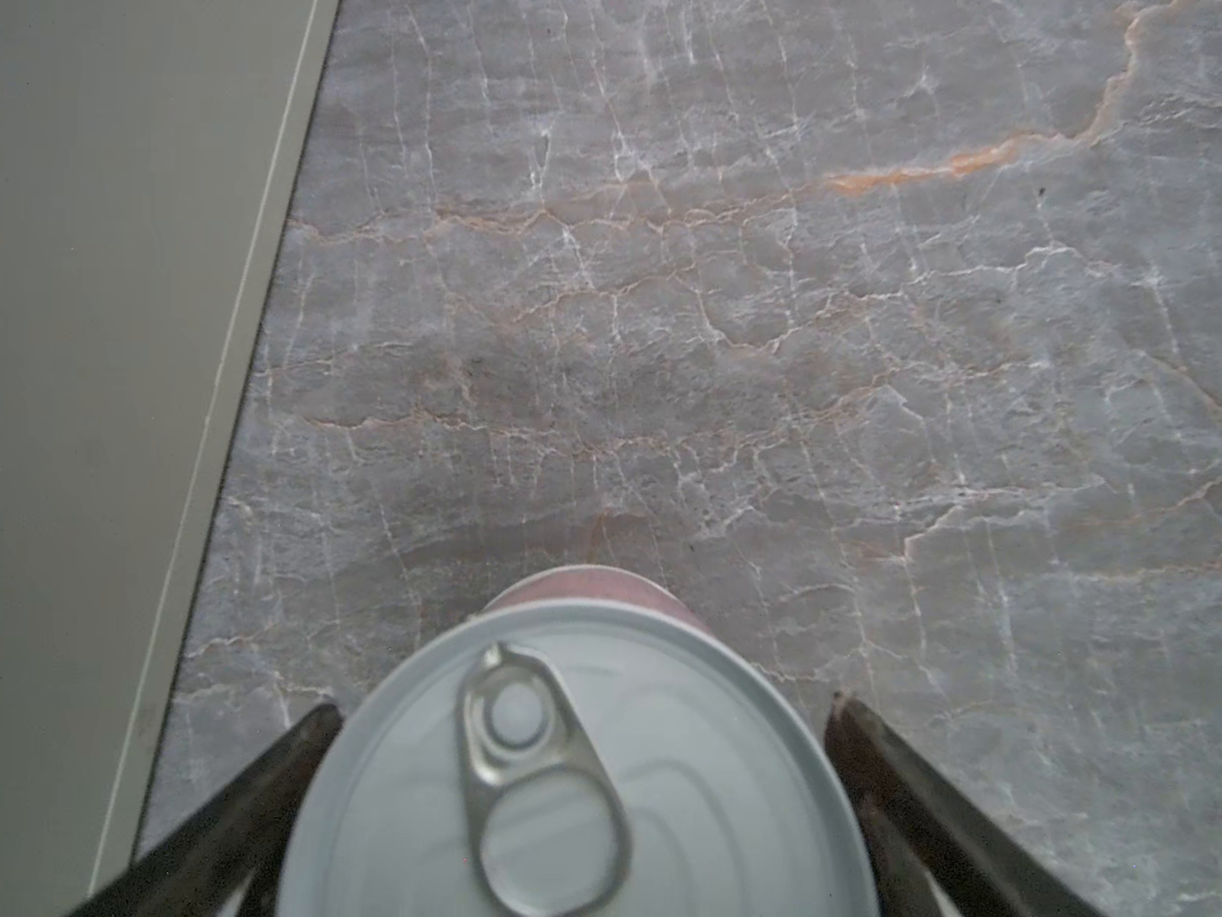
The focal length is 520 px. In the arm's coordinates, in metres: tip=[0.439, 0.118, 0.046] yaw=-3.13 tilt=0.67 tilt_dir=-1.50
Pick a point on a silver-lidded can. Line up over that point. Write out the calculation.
Silver-lidded can: pixel (573, 766)
Going straight down, the gripper lands at: (579, 735)
Error right in the image ≈ 0.001 m
Error up in the image ≈ 0.004 m
Image right, in the arm's axes = (cos(yaw), sin(yaw)) = (cos(-3.13), sin(-3.13)) = (-1.000, -0.012)
Image up, in the arm's axes = (-sin(yaw), cos(yaw)) = (0.012, -1.000)
Move = error right · image right + error up · image up = 0.001 · (-1.000, -0.012) + 0.004 · (0.012, -1.000) = (-0.001, -0.004) m
Goal = tip + move = (0.439, 0.118) + (-0.001, -0.004) = (0.438, 0.114) m
Distance to move = √((-0.001)² + (-0.004)²) = 0.004 m
Lined up already (within 0.02 m)? 0.004 < 0.02, so yes
